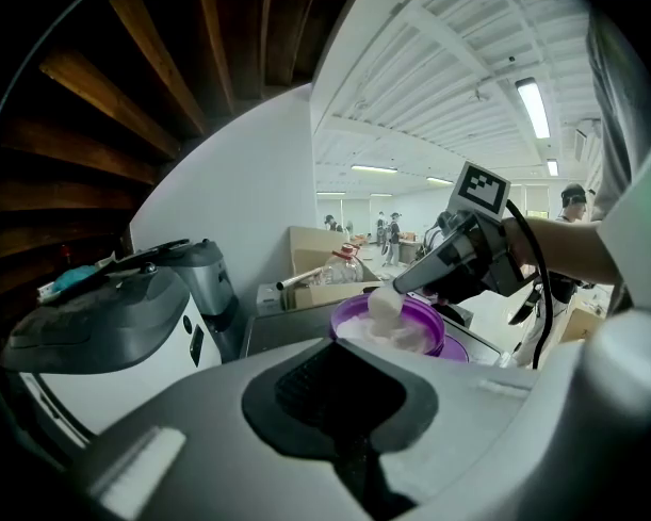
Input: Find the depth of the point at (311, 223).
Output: approx. 145.4 cm
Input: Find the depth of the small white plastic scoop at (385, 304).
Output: approx. 19.9 cm
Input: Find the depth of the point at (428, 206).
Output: approx. 446.3 cm
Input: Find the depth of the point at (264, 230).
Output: approx. 130.4 cm
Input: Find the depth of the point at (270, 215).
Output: approx. 129.3 cm
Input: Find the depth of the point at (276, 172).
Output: approx. 121.9 cm
